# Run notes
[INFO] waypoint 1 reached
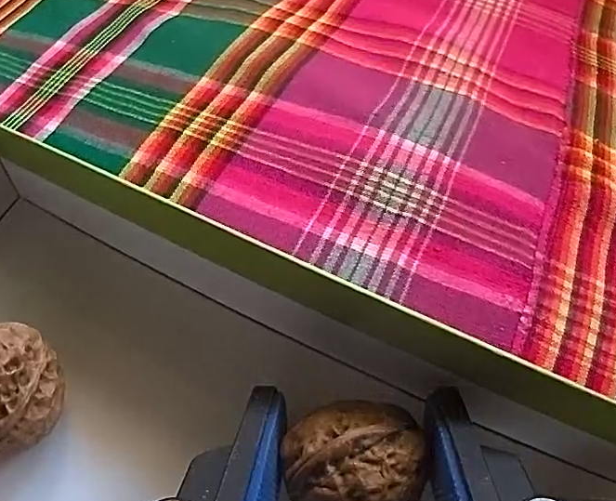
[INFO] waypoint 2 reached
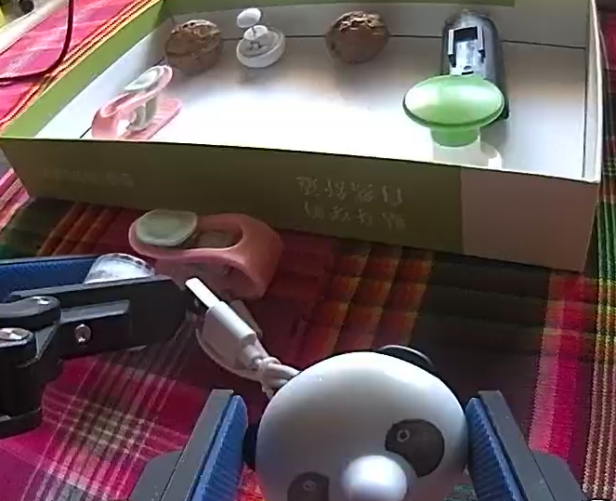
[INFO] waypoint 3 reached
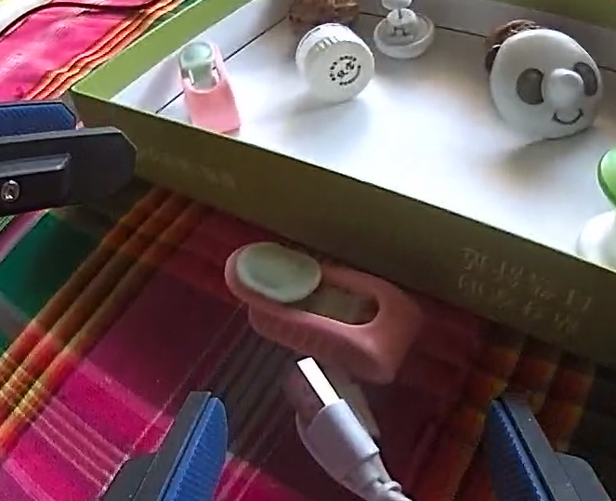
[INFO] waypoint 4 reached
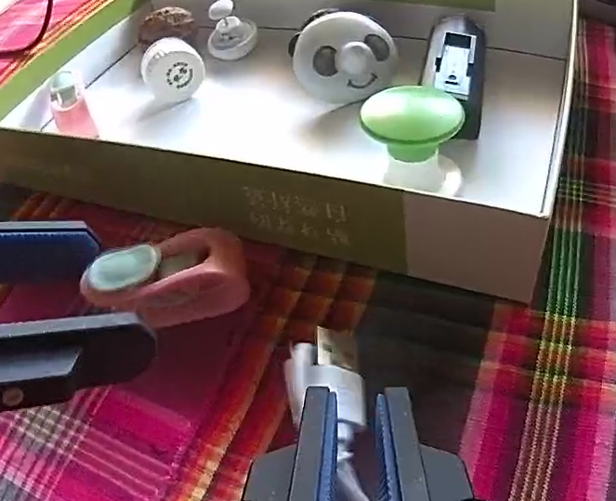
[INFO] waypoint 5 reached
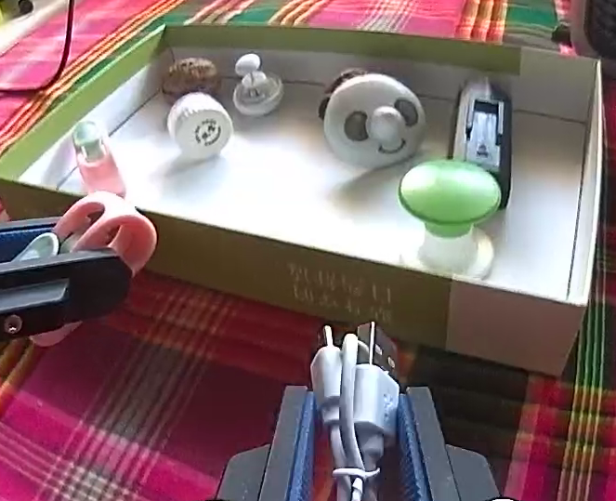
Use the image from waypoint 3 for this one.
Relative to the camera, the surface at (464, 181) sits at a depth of 18 cm.
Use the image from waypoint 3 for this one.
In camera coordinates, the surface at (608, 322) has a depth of 12 cm.
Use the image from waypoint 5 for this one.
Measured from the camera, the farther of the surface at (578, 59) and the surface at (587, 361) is the surface at (578, 59).
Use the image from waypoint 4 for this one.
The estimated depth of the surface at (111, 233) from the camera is 20 cm.
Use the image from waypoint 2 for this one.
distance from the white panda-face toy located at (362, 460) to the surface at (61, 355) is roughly 7 cm
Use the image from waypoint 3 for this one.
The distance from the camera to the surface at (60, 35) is 33 cm.
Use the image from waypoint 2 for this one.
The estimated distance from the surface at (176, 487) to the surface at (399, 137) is 17 cm.
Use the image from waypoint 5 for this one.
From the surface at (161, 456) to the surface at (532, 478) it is 11 cm.
